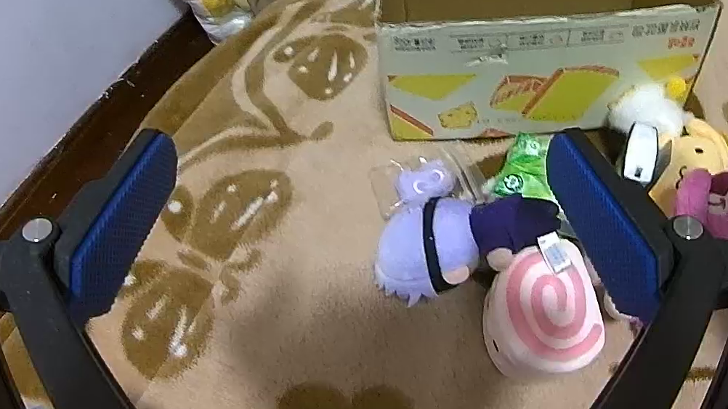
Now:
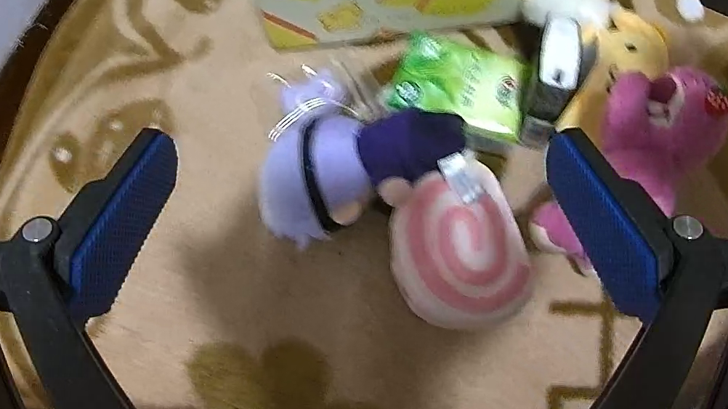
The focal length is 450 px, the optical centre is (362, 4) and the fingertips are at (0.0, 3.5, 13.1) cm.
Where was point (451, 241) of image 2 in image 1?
[541, 301]
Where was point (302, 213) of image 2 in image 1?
[416, 275]
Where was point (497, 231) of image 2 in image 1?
[579, 296]
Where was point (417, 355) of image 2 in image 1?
[493, 405]
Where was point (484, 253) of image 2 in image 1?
[567, 313]
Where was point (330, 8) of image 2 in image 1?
[451, 108]
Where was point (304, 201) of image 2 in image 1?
[420, 264]
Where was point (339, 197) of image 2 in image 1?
[452, 262]
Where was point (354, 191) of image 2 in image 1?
[465, 258]
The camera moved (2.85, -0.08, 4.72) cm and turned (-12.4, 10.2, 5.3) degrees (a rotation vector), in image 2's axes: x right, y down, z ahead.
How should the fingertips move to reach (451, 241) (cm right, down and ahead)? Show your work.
Match in image 1: (541, 301)
Lens distortion: too large to triangulate
Depth ≈ 16.5 cm
Right of the camera ≈ 3.7 cm
Down from the camera ≈ 9.8 cm
Offset = (right, down, depth) - fingertips = (3.7, 9.8, 16.5) - (0.0, 3.5, 13.1) = (3.7, 6.3, 3.4) cm
Between the fingers? no
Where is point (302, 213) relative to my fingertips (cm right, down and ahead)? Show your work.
Match in image 1: (416, 275)
Lens distortion: too large to triangulate
Depth ≈ 18.8 cm
Right of the camera ≈ -2.7 cm
Down from the camera ≈ 9.6 cm
Offset = (right, down, depth) - fingertips = (-2.7, 9.6, 18.8) - (0.0, 3.5, 13.1) = (-2.7, 6.1, 5.7) cm
Between the fingers? no
